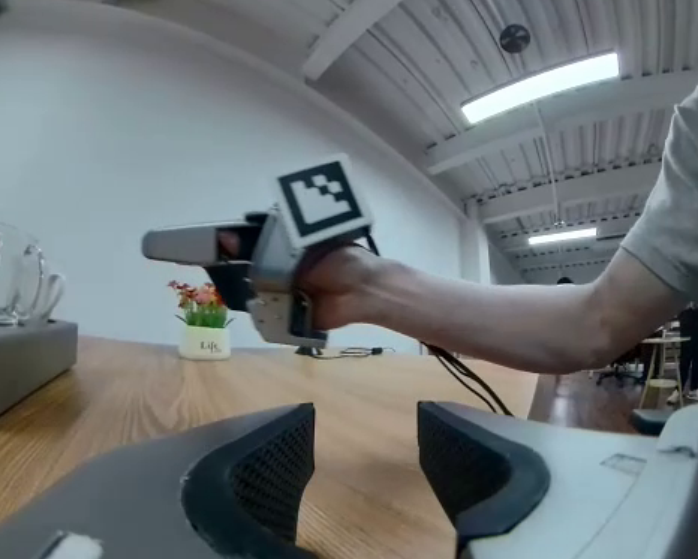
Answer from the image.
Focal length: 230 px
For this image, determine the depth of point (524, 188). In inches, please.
Approx. 113.6 inches
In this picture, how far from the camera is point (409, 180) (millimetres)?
Approx. 2356 millimetres
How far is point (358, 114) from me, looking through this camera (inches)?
Approx. 70.4 inches
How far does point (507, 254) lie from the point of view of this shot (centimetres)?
Approx. 427.0 centimetres
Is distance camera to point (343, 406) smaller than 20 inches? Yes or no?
Yes
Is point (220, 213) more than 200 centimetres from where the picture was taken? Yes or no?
No
